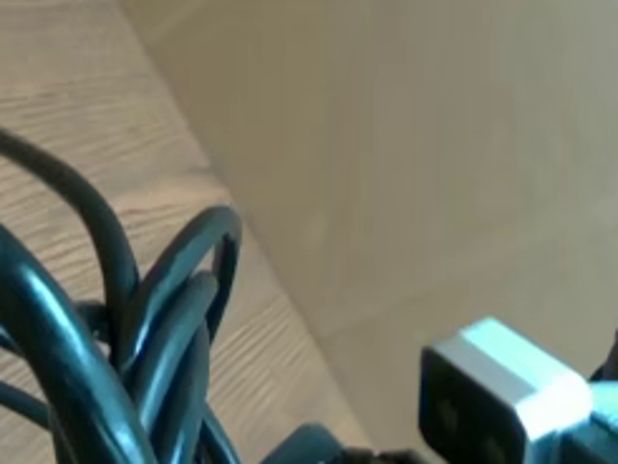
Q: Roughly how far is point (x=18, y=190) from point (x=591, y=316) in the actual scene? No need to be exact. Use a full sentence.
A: As the crow flies, point (x=18, y=190) to point (x=591, y=316) is 22 inches.
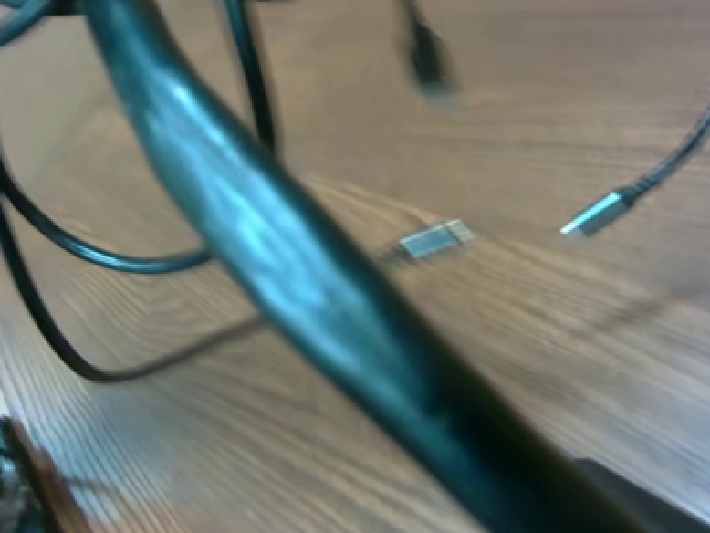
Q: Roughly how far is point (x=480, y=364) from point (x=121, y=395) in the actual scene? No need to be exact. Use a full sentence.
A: As the crow flies, point (x=480, y=364) to point (x=121, y=395) is 13 inches.
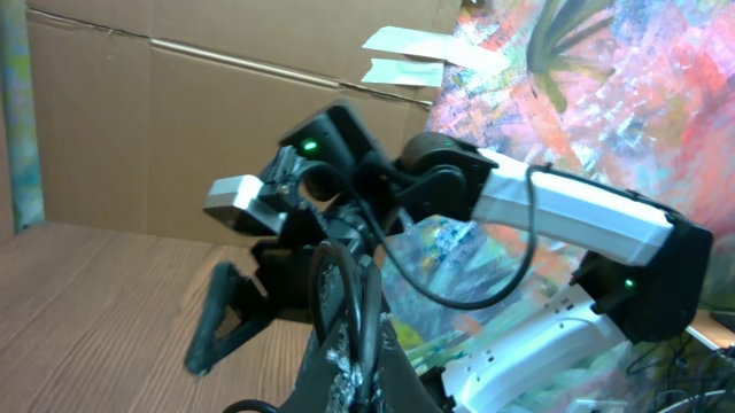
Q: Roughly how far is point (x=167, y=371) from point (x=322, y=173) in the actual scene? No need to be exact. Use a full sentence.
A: As the crow flies, point (x=167, y=371) to point (x=322, y=173) is 19 inches.
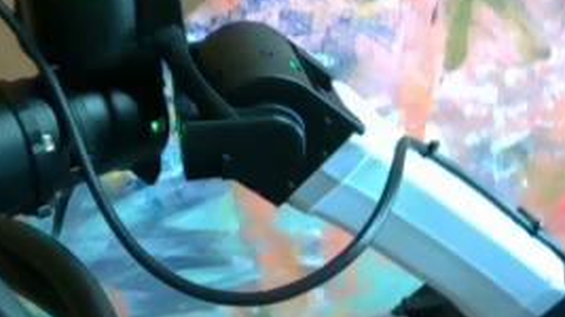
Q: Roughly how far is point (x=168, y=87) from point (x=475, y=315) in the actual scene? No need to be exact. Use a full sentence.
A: As the crow flies, point (x=168, y=87) to point (x=475, y=315) is 9 inches.
